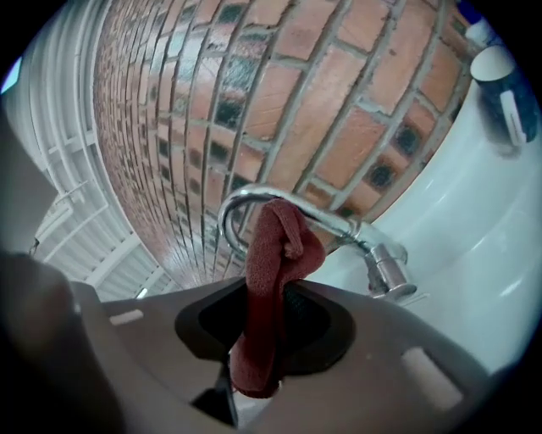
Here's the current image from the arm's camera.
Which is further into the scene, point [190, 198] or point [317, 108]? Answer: point [190, 198]
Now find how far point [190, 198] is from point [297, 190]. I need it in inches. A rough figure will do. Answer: 12
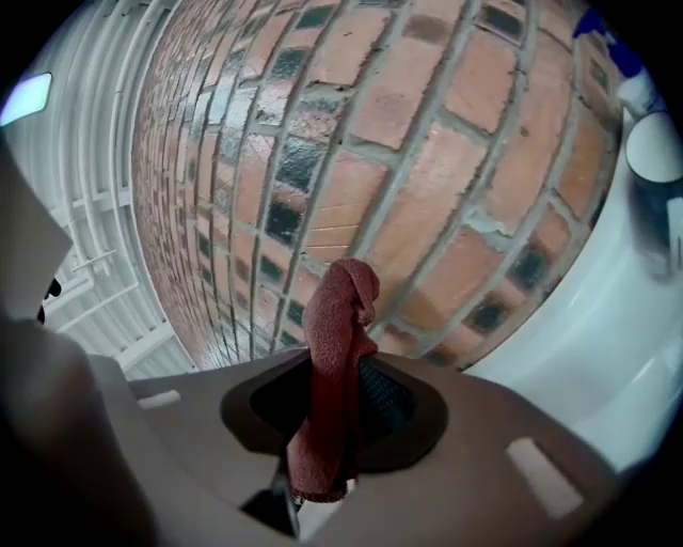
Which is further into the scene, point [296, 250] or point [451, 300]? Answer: point [296, 250]
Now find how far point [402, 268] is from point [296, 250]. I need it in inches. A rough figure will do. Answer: 5
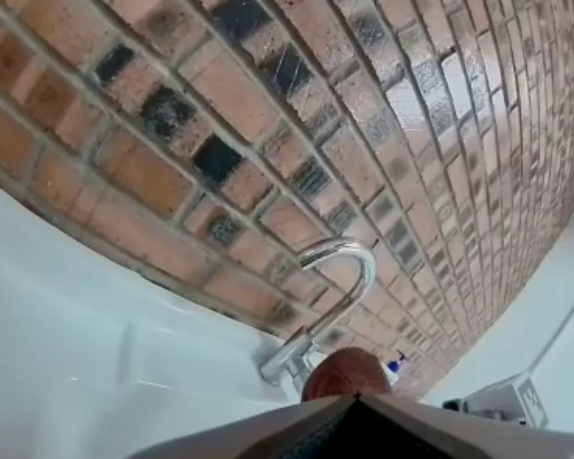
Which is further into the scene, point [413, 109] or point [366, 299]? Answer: point [366, 299]
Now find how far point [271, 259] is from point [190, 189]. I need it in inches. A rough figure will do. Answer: 6
